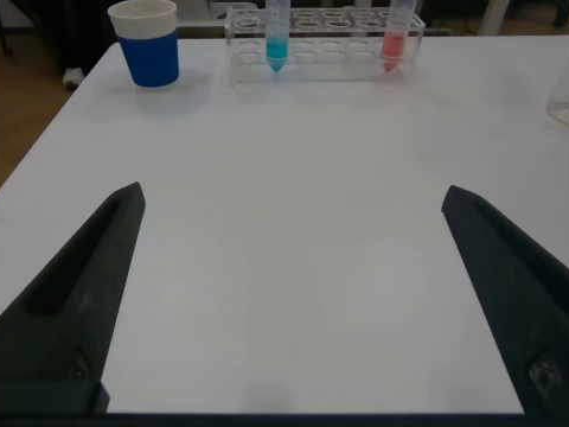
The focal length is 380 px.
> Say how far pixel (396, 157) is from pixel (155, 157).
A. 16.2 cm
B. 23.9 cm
B. 23.9 cm
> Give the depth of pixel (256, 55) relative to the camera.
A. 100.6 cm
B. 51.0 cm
B. 51.0 cm
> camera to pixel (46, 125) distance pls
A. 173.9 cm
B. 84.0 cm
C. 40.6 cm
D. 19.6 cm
A. 173.9 cm
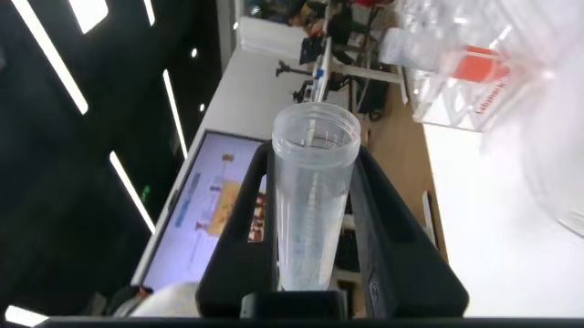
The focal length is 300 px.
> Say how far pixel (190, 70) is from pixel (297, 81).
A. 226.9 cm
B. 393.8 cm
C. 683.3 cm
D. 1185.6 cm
A. 226.9 cm
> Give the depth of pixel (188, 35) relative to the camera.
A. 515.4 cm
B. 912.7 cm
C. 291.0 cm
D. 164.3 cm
A. 515.4 cm
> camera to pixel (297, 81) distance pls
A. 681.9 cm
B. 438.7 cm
B. 438.7 cm
